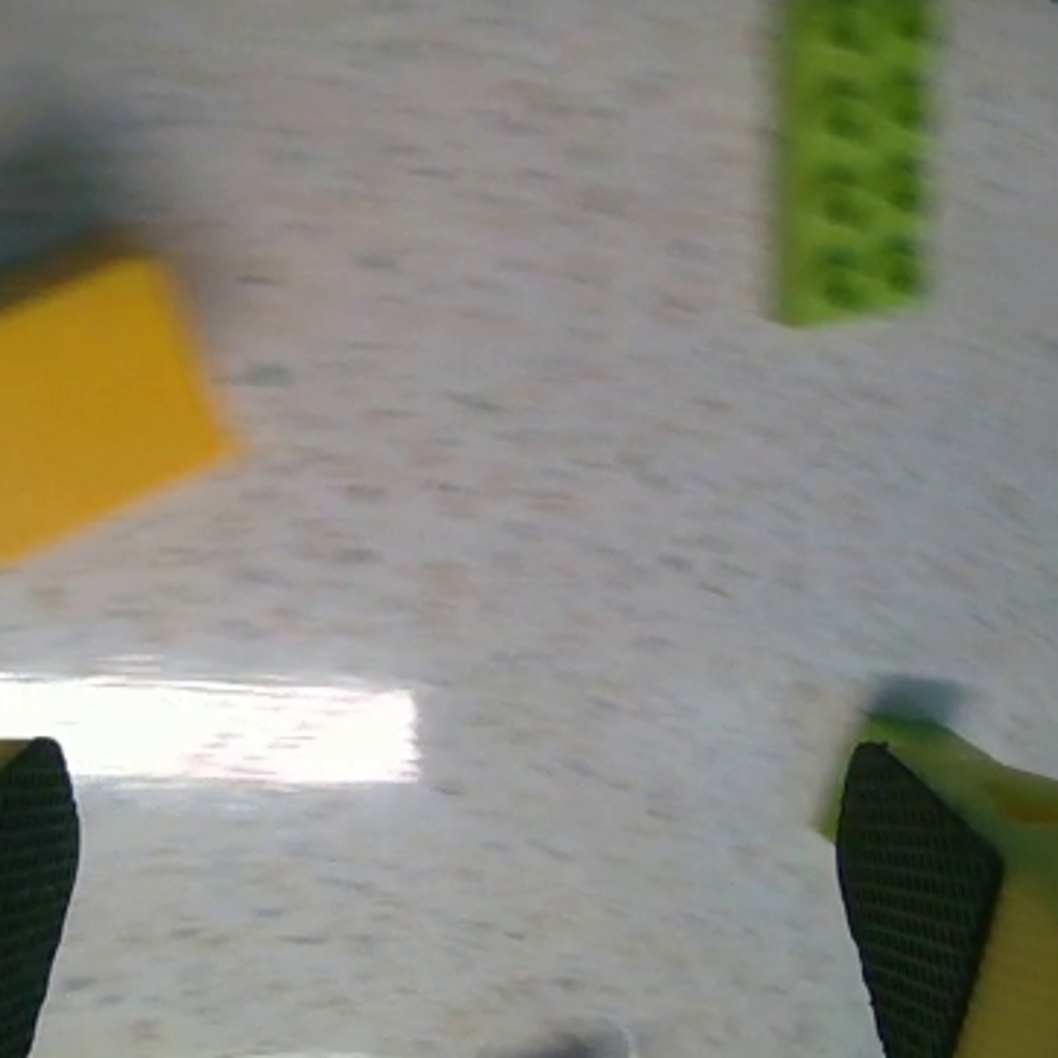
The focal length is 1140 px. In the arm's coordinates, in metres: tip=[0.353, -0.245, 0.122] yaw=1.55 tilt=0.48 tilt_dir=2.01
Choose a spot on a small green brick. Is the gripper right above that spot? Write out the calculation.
Small green brick: pixel (854, 42)
Going straight down, the gripper lands at: (183, 436)
Error right in the picture: about 0.124 m
Error up in the picture: about 0.064 m
Picture right, in the arm's axes = (cos(yaw), sin(yaw)) = (cos(1.55), sin(1.55)) = (0.021, 1.000)
Picture up, in the arm's axes = (-sin(yaw), cos(yaw)) = (-1.000, 0.021)
Move = error right * picture right + error up * picture up = 0.124 * (0.021, 1.000) + 0.064 * (-1.000, 0.021) = (-0.061, 0.125) m
Goal = tip + move = (0.353, -0.245) + (-0.061, 0.125) = (0.292, -0.120) m
Distance to move = sqrt((-0.061)^2 + 0.125^2) = 0.139 m
Lined up (within 0.02 m)? 0.139 >= 0.02, so no
